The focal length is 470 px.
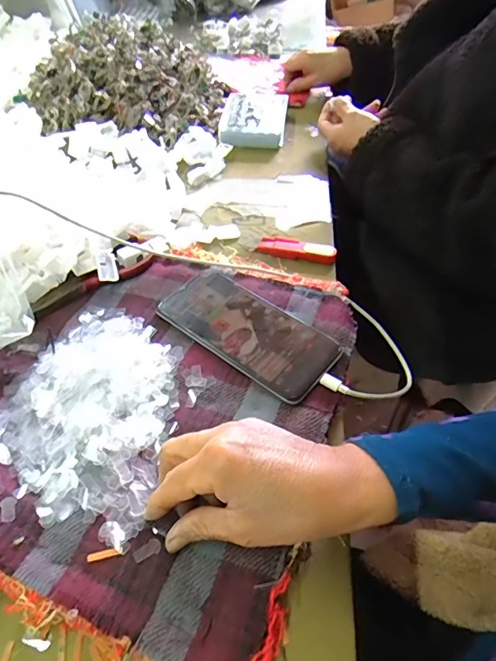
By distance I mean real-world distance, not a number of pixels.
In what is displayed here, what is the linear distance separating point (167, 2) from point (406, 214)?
975 millimetres

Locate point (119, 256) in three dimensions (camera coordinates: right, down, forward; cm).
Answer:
(-13.0, -7.5, 47.6)

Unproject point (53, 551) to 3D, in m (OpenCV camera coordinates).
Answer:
(-0.123, 0.140, 0.297)

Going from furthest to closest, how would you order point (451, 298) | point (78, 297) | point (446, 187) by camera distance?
point (451, 298), point (446, 187), point (78, 297)

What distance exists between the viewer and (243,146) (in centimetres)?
68.8

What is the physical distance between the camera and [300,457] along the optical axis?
0.28 meters

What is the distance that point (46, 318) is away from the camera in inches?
17.01

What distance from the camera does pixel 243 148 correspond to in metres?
0.68

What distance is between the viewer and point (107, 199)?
560 millimetres

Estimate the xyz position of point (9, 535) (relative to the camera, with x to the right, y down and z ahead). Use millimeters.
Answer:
(-151, 130, 298)

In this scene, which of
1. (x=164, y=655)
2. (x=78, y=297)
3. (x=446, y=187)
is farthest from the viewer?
(x=446, y=187)

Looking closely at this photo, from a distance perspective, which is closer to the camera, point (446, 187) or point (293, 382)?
point (293, 382)

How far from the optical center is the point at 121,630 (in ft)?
0.89

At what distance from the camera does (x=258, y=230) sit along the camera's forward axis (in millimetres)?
549

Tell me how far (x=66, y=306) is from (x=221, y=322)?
0.495 ft

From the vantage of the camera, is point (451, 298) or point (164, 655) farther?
point (451, 298)

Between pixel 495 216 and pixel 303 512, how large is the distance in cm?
36.8

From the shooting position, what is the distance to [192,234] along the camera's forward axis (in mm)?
528

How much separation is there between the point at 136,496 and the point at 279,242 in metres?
0.30

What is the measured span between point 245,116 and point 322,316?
16.67 inches

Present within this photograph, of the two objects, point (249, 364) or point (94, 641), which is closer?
point (94, 641)

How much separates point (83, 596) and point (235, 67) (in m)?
0.89

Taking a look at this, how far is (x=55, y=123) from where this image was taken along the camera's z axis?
0.63m
